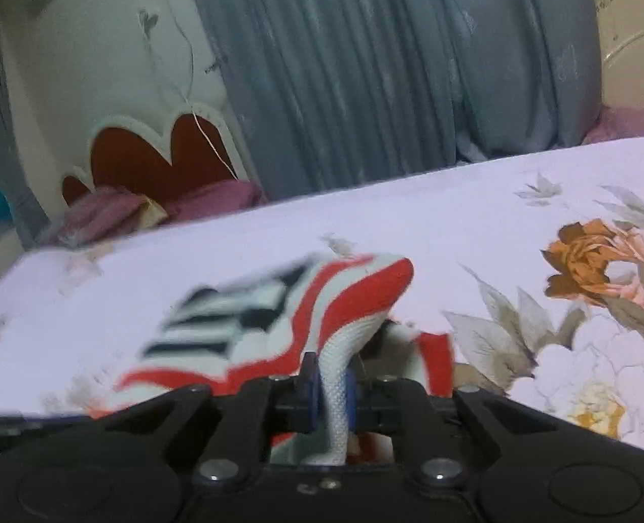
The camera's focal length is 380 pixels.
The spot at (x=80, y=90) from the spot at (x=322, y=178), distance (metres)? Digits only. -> 1.58
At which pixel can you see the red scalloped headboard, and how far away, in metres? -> (x=158, y=156), 1.78 meters
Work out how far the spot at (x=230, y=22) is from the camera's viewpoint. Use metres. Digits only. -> 1.32
